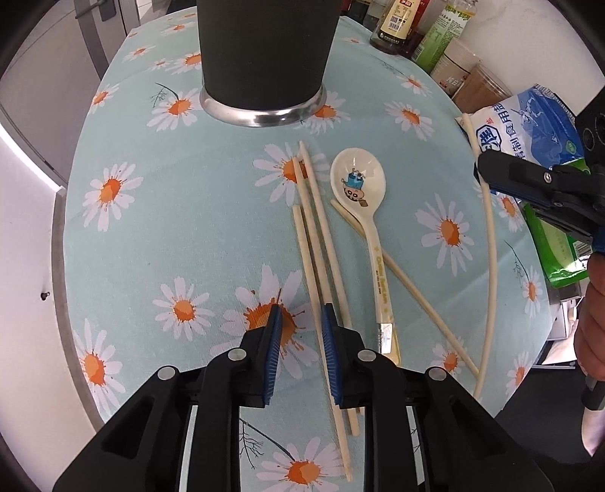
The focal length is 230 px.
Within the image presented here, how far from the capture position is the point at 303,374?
0.122 metres

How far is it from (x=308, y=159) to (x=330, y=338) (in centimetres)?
12.3

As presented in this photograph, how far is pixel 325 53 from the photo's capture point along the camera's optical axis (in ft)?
0.428

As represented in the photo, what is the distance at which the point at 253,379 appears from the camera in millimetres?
70

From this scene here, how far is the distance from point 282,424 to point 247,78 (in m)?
0.227

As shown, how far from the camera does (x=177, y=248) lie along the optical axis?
0.130 m

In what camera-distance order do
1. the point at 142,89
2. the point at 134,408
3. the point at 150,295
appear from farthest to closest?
the point at 142,89 → the point at 150,295 → the point at 134,408

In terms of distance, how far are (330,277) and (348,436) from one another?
10.5 cm

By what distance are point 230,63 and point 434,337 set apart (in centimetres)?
23.9

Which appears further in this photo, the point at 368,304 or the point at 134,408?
the point at 368,304

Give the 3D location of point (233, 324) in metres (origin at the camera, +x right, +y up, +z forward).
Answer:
(-0.040, -0.040, 0.124)

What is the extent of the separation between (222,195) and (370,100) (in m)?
0.179

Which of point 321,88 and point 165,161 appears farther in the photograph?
point 321,88

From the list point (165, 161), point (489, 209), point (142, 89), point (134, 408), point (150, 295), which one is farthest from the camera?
point (142, 89)

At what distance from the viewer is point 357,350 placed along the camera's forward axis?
0.275 ft

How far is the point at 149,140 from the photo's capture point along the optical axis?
0.149 metres

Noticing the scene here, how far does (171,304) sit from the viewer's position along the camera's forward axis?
0.121 meters

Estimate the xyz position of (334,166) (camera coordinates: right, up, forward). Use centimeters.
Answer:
(1.9, 5.6, 14.3)

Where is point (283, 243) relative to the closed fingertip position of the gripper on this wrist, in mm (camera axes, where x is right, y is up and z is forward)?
(-12, 41, 11)

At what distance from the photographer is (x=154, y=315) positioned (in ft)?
0.383

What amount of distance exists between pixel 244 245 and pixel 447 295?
0.149m

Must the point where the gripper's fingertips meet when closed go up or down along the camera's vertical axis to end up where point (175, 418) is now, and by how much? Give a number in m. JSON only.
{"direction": "down", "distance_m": 0.018}

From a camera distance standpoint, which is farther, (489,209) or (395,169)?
(395,169)

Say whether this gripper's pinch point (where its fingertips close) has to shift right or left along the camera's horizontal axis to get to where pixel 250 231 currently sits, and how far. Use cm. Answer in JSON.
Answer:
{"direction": "left", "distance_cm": 3.2}

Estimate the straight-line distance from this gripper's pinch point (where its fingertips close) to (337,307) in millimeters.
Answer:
21

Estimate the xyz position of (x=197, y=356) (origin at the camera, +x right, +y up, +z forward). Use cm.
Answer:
(-6.2, -6.0, 11.5)

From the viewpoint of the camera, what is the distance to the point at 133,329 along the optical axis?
111mm
